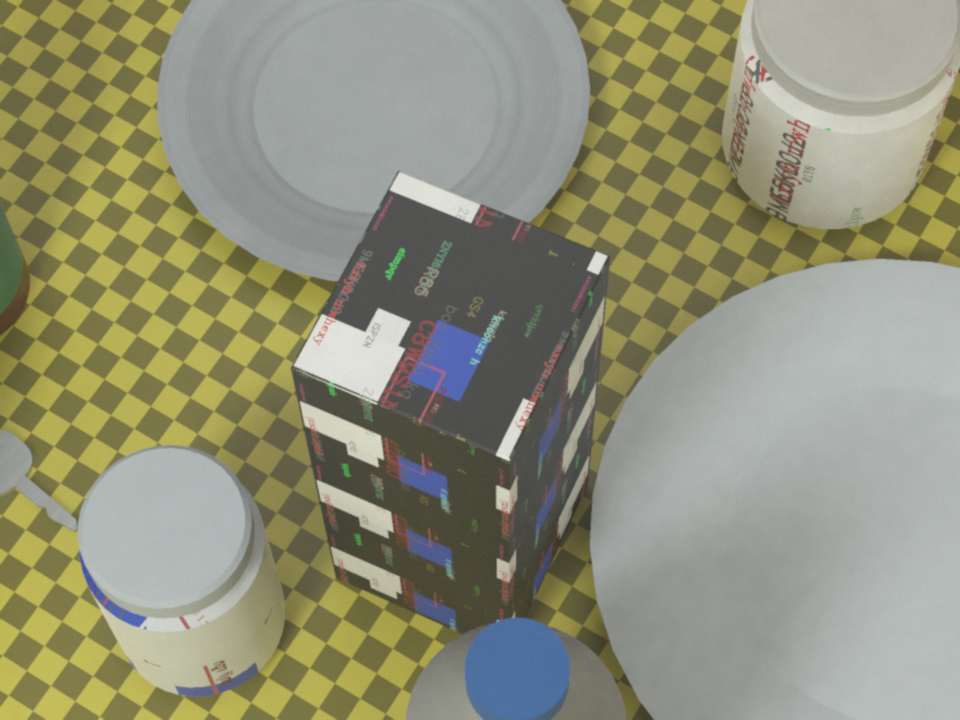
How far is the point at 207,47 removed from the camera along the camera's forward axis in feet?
3.082

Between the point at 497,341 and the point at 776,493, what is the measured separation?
0.228 metres

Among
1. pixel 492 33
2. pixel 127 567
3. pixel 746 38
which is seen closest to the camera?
pixel 127 567

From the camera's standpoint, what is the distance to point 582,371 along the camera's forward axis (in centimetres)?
72.6

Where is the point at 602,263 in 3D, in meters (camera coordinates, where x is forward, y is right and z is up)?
(0.682, 0.038, 0.030)

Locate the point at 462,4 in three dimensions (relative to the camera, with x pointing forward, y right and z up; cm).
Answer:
(95.3, -0.8, 15.6)

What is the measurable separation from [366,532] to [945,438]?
246 millimetres

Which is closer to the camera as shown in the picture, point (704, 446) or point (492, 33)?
point (704, 446)

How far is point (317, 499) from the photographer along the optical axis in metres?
0.866

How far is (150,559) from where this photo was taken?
2.436ft

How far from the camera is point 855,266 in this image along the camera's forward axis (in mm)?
889

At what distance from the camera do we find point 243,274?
90.8 centimetres

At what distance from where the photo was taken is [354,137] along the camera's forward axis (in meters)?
0.931

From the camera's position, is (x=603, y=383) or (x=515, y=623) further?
(x=603, y=383)

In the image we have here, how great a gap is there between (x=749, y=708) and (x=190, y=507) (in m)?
0.228

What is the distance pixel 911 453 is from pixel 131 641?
0.317 meters

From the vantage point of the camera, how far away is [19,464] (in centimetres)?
87.1
